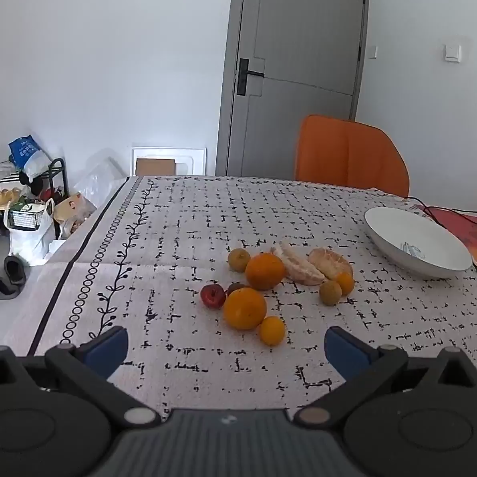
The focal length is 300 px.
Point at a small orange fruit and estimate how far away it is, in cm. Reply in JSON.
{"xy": [265, 271], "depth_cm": 30.9}
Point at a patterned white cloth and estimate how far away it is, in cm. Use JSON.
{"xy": [135, 267], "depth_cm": 33.4}
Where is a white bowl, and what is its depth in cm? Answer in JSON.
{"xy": [421, 246], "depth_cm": 45.0}
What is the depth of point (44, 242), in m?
1.469
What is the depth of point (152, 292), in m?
0.304
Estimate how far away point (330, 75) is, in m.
1.549
